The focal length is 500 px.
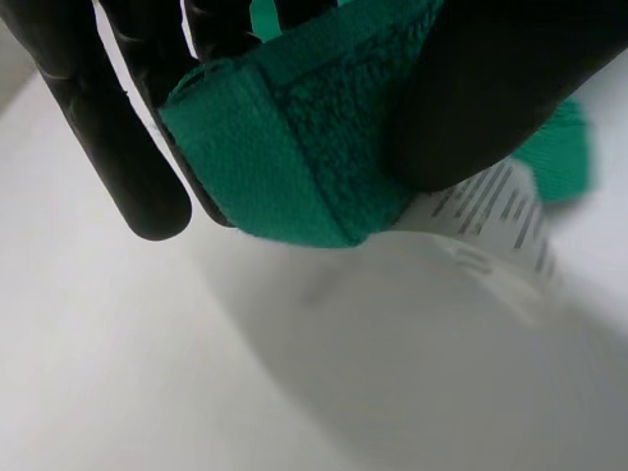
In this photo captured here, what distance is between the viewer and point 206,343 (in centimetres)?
20.8

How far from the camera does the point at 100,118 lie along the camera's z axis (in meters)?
0.113

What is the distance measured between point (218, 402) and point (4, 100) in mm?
578

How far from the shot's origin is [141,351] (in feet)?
0.754

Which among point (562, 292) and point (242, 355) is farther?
point (242, 355)

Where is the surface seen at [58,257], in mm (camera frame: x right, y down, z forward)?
(-169, 15, 322)

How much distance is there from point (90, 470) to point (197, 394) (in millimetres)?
64

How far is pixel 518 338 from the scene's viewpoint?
0.471 ft

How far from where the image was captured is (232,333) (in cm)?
20.3

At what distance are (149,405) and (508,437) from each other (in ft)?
0.474

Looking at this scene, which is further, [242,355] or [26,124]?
[26,124]

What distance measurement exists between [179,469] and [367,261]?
0.342 ft

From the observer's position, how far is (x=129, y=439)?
206 millimetres

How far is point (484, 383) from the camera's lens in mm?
143

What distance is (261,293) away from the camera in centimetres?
20.5

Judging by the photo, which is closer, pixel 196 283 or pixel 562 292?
pixel 562 292

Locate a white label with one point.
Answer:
(493, 216)

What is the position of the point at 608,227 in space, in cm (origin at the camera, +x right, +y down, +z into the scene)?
(8.3, -0.2, 14.6)
